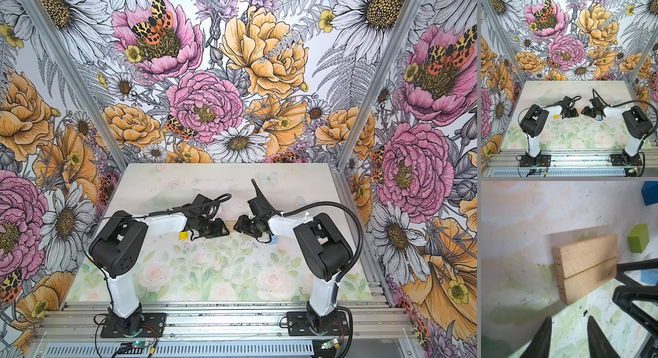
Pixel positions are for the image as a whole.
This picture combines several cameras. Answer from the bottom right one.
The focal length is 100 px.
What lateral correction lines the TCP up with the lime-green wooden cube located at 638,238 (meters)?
Right: 0.101 m
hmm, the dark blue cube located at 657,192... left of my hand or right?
Right
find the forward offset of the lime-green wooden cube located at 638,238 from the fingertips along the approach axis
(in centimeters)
8.2 cm
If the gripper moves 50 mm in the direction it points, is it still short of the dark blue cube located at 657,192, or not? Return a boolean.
True
